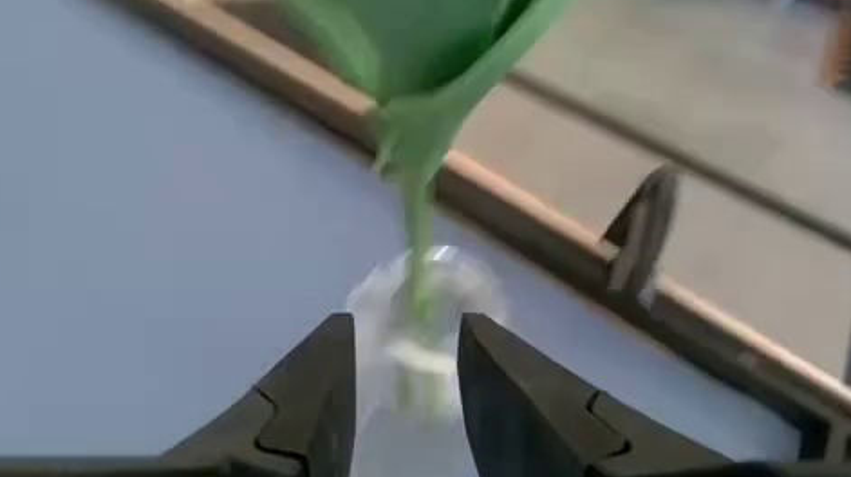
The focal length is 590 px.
What's the approach-axis offset to the black clamp near [642, 230] from the fingertips? [cm] Answer in JSON.
Answer:
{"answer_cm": 19.5}
Is the black clamp near [642, 230] to the gripper's left or to its right? Answer in JSON.
Answer:
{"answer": "right"}
